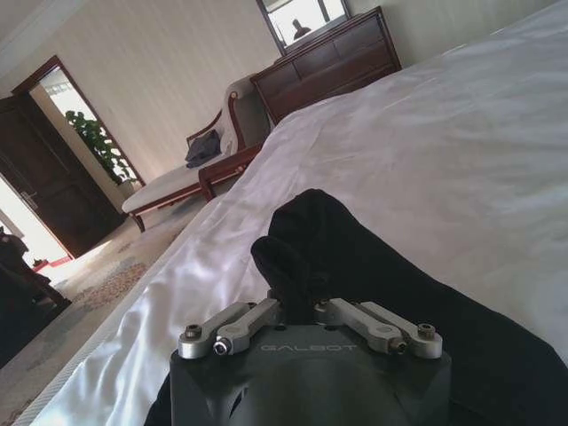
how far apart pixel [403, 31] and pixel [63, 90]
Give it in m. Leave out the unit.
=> 3.83
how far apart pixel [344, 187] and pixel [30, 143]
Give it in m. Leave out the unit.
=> 4.79
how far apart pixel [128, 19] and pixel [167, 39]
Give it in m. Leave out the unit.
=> 0.44
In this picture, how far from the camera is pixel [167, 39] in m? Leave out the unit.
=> 3.45
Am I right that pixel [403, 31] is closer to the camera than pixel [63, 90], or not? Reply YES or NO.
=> YES
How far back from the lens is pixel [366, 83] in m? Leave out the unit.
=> 2.78
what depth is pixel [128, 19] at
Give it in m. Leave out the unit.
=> 3.45
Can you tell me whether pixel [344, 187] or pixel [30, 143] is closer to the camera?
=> pixel [344, 187]
